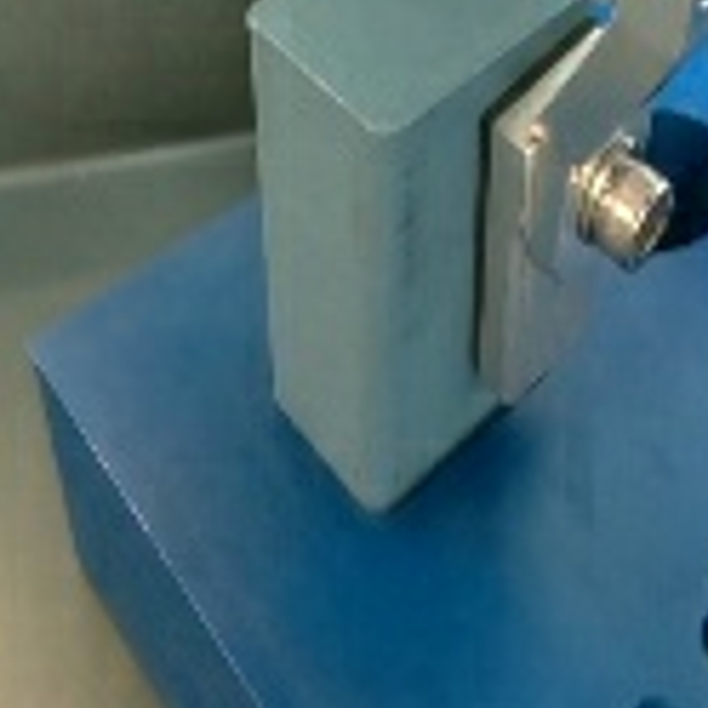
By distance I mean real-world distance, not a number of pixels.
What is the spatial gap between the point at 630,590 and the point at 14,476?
0.433ft

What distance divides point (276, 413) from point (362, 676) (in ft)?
0.12

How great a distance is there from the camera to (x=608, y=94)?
0.353 feet

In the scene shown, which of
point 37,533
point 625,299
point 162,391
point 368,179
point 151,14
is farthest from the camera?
point 151,14

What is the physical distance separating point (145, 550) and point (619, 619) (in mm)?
72

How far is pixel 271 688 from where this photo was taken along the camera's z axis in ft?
0.39

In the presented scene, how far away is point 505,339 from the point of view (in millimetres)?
126

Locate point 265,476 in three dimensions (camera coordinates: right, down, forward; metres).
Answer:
(-0.013, 0.014, 0.139)

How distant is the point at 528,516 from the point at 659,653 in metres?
0.03

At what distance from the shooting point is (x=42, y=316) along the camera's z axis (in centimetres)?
22.1

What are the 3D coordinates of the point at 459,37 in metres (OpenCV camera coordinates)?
(0.013, -0.029, 0.111)

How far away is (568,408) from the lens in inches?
5.93

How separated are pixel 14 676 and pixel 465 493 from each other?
0.09 m

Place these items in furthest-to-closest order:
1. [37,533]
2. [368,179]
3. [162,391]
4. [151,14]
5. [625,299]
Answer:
[151,14] → [37,533] → [625,299] → [162,391] → [368,179]

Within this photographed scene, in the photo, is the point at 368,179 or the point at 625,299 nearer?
the point at 368,179

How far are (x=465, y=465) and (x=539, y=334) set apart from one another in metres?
0.02

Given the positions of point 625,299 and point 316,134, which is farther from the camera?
point 625,299

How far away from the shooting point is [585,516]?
0.456 feet

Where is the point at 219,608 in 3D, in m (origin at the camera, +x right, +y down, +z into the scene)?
(-0.019, 0.027, 0.125)

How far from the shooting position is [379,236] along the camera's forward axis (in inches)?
4.35

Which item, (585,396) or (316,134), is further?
(585,396)

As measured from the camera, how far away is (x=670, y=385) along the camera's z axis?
15.6cm

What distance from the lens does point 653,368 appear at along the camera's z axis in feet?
0.52
